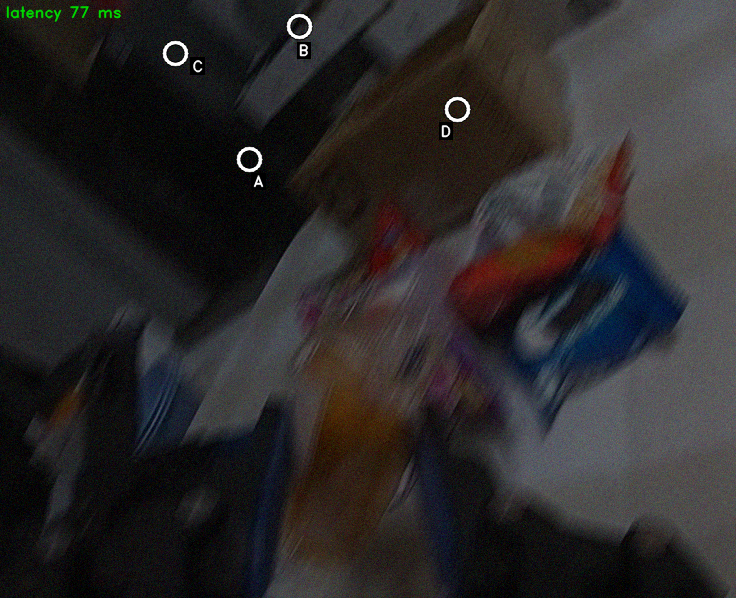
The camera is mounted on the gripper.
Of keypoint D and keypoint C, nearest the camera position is keypoint D.
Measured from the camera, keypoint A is 2.3 meters away.
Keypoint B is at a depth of 1.8 meters.
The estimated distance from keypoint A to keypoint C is 0.7 meters.
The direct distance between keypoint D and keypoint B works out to 1.9 meters.
